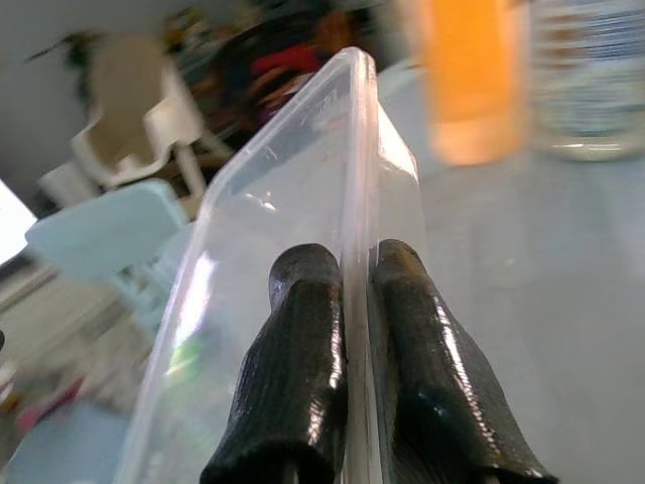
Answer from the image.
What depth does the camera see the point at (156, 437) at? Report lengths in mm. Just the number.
178
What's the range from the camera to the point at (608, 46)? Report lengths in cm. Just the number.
17.3
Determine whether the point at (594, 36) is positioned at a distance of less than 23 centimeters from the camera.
Yes.
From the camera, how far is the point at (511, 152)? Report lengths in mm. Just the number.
245
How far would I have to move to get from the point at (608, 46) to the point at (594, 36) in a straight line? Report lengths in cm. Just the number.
0.7
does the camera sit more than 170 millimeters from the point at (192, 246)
Yes.
